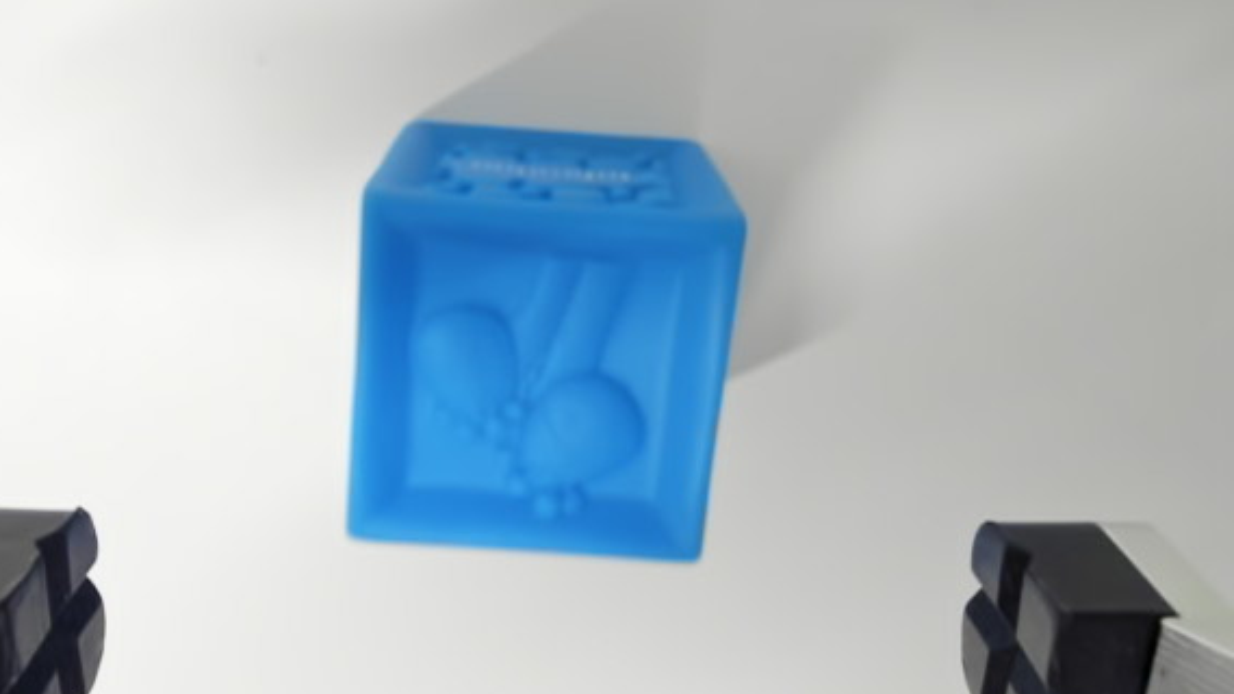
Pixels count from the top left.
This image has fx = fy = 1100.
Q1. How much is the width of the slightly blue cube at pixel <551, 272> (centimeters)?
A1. About 5.2 cm.

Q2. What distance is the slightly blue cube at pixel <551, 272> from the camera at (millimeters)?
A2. About 154 mm.

